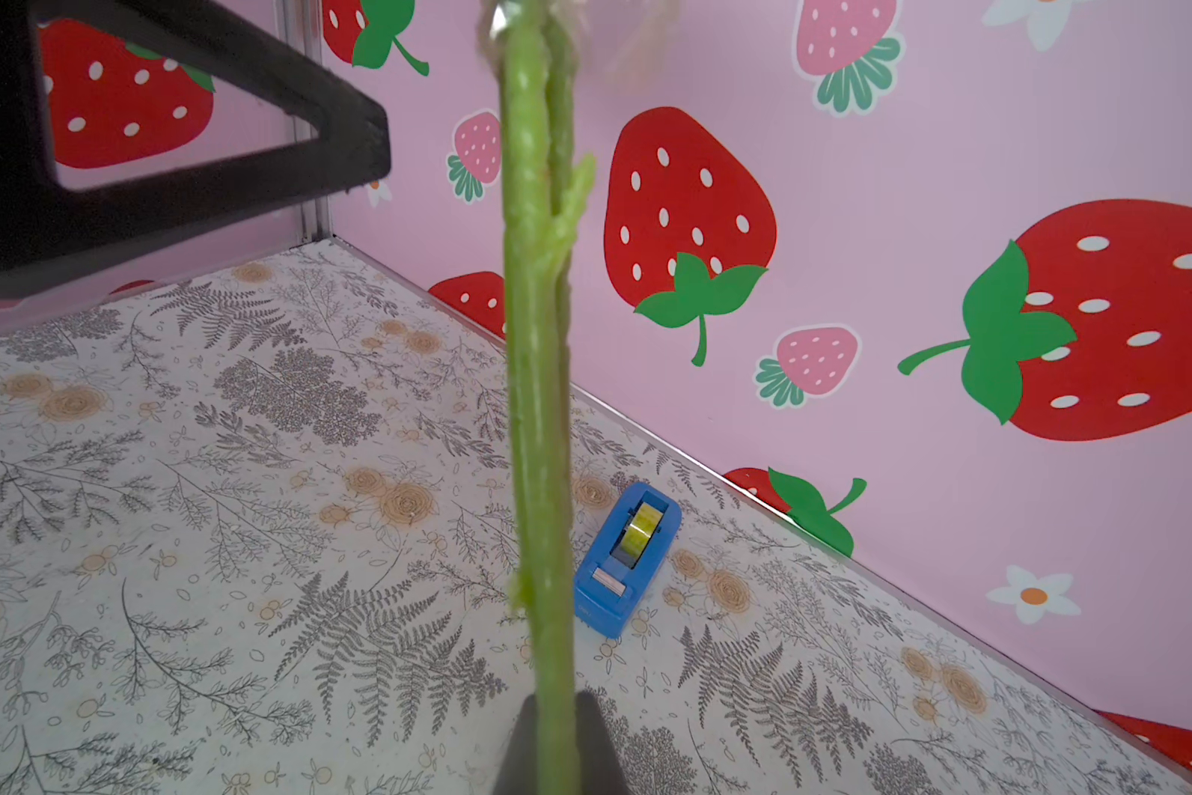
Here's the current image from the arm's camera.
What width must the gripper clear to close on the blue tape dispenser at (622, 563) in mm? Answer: 52 mm
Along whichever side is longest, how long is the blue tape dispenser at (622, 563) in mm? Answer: 122 mm
